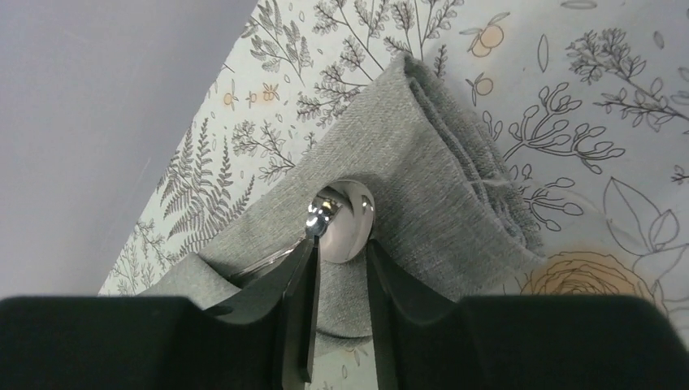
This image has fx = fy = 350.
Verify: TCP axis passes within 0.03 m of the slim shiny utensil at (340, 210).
Yes.
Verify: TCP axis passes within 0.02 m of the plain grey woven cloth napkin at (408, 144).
No.
